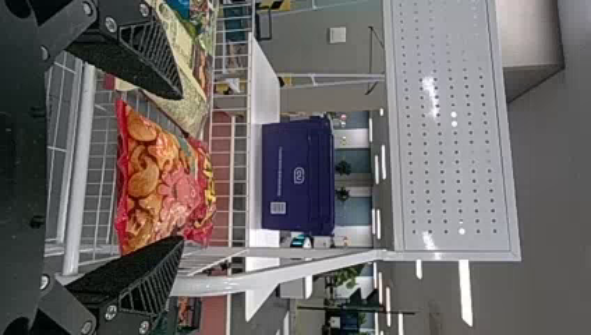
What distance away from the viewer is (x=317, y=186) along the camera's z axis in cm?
135.8

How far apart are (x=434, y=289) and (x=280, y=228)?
435.1 centimetres

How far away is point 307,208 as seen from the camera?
1.355 m

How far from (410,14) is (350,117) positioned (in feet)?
21.296

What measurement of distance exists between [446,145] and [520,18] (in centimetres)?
231.8

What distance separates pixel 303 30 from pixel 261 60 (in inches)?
41.99

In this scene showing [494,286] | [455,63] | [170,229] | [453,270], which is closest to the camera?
[170,229]

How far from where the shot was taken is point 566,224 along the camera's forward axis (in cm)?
202.9

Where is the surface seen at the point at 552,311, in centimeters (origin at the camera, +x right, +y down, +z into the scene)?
(181.5, 104.7, 215.9)

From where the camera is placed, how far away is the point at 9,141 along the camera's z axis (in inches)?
3.12

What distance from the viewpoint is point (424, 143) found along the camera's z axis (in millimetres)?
509

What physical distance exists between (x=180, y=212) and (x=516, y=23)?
266.5cm

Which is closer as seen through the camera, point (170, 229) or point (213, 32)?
point (170, 229)

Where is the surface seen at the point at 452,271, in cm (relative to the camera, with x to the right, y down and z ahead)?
(205.9, 142.3, 406.7)

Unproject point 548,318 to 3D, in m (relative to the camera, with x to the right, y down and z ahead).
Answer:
(1.820, 1.119, 2.202)

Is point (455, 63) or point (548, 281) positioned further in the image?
point (548, 281)

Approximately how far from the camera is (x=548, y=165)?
2.205m

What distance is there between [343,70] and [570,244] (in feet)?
6.405

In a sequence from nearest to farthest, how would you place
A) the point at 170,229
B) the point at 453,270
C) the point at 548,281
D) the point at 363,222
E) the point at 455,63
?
the point at 170,229 → the point at 455,63 → the point at 548,281 → the point at 453,270 → the point at 363,222

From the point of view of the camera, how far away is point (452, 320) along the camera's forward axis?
13.199 feet

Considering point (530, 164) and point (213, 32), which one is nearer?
point (213, 32)

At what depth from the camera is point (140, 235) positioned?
29.6 cm

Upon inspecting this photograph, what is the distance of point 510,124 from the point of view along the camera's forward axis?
2691 mm
